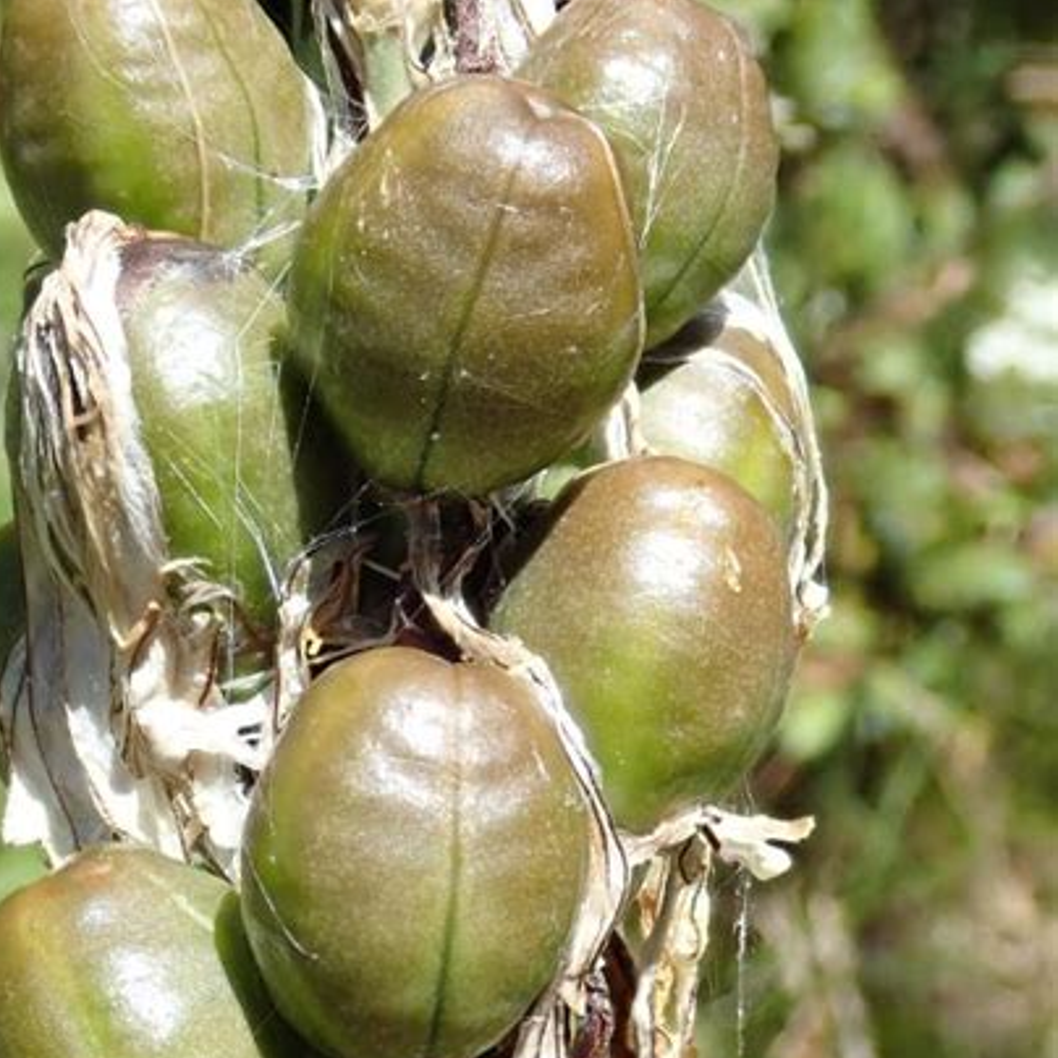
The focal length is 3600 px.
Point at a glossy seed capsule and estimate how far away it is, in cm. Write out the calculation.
Position in the image: (226, 422)
Edge pixels: (168, 239), (268, 653)
Span in the image = √((268 − 168)² + (653 − 239)²) = 426 px
True span ≈ 1.4 cm
Depth = focal length × true span ÷ span in the image = 3600 × 1.4 ÷ 426 = 11.8 cm
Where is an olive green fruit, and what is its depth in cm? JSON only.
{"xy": [132, 1056], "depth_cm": 11.2}
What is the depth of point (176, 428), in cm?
11.6
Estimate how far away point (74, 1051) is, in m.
0.11
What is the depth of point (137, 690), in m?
0.12
